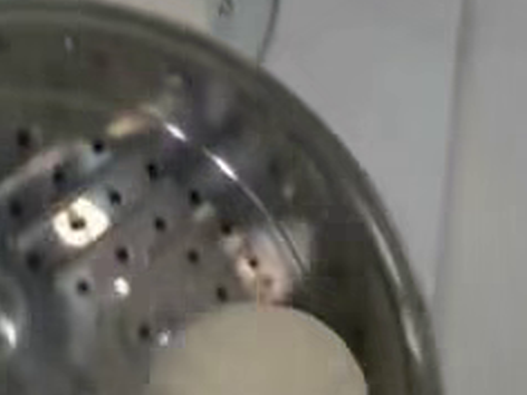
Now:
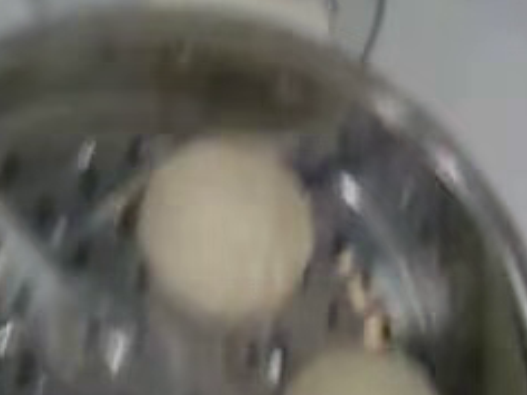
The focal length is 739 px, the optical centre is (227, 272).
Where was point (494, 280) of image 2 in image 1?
[369, 255]
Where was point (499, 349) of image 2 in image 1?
[376, 320]
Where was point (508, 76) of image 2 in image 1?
[397, 78]
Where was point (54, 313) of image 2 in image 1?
out of view
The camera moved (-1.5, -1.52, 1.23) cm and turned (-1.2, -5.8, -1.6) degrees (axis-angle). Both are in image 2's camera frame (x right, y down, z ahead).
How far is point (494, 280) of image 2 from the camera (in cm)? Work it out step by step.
In image 1: (369, 255)
Lens distortion: small
Corrected for the turn = (369, 255) rotated by (1.2, 5.8, 1.6) degrees = (449, 244)
Disparity in x = 449 - 494 = -45 px
Pixels from centre = 449 - 227 = 222 px
Depth = (focal length * move right - pixels from centre * move ahead) / disparity = (739 * (-1.5) - 222 * 1.23) / (-45) = (-1108.5 - 273.06) / (-45) = -1381.56 / (-45) = 30.7 cm
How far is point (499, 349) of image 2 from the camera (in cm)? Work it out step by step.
In image 1: (376, 320)
Lens distortion: small
Corrected for the turn = (376, 320) rotated by (1.2, 5.8, 1.6) degrees = (454, 311)
Disparity in x = 454 - 499 = -45 px
Pixels from centre = 454 - 227 = 227 px
Depth = (focal length * move right - pixels from centre * move ahead) / disparity = (739 * (-1.5) - 227 * 1.23) / (-45) = (-1108.5 - 279.21) / (-45) = -1387.71 / (-45) = 30.8 cm
